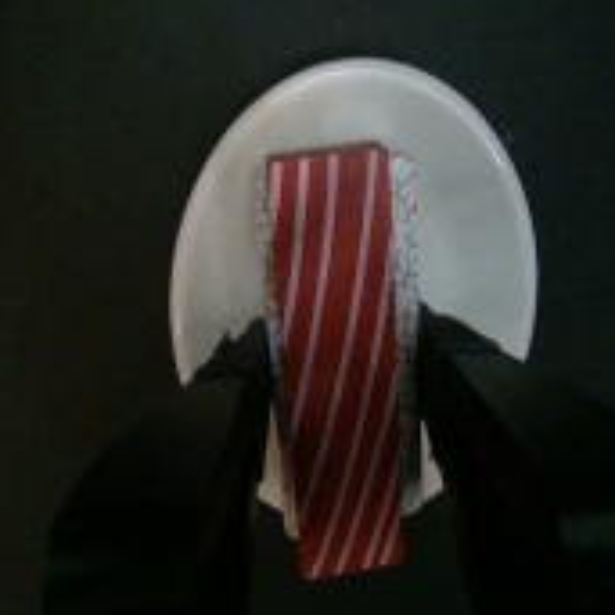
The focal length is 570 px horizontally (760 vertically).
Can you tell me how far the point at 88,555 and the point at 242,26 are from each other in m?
0.110

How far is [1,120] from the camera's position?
0.488 feet

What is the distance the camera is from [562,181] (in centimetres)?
16.3

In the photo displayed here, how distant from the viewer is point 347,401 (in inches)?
5.04

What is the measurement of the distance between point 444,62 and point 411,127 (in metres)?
0.020

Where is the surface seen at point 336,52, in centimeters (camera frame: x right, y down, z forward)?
(0.8, -5.2, 15.0)

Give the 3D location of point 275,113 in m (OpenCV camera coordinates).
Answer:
(-0.008, -0.037, 0.143)

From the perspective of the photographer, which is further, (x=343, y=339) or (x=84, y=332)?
(x=84, y=332)

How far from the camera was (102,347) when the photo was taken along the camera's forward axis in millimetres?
164

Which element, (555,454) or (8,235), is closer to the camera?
(555,454)

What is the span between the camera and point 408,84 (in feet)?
0.468

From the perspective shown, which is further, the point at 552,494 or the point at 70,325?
the point at 70,325

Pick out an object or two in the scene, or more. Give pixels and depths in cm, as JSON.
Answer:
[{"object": "salmon sushi", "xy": [343, 357], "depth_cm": 12.6}, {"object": "small white plate", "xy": [465, 213], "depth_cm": 15.3}]

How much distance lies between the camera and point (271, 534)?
18.0 centimetres

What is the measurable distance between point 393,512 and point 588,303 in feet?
0.279

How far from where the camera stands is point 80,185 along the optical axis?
0.155 metres

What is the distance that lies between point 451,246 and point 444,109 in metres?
0.028

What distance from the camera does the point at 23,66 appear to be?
0.146m
